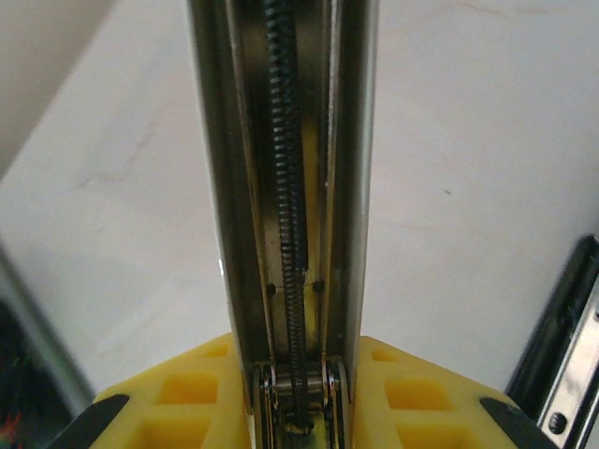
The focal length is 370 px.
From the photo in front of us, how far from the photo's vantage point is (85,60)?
45.9 centimetres

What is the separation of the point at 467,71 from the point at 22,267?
46.8 cm

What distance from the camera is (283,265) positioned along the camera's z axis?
0.066 metres

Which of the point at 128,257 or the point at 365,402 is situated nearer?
the point at 365,402

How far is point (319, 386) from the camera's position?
0.073 m

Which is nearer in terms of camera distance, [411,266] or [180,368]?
[180,368]

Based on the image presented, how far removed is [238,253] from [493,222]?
0.646 ft

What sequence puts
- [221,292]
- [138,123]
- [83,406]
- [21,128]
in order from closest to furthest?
[221,292], [83,406], [138,123], [21,128]

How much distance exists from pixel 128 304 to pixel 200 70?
31.3cm

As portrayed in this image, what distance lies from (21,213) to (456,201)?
0.468 m

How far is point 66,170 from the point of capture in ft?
1.354

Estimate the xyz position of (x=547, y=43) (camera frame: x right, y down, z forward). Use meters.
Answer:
(0.157, -0.114, 0.228)

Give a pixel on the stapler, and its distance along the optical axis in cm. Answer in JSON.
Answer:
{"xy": [291, 187], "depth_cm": 6.0}

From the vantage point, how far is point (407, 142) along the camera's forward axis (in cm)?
25.0

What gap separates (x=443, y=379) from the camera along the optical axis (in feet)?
0.229

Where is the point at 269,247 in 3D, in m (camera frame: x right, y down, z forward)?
(-0.005, 0.004, 0.066)

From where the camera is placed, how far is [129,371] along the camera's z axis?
30.0 centimetres

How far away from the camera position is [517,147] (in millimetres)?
220
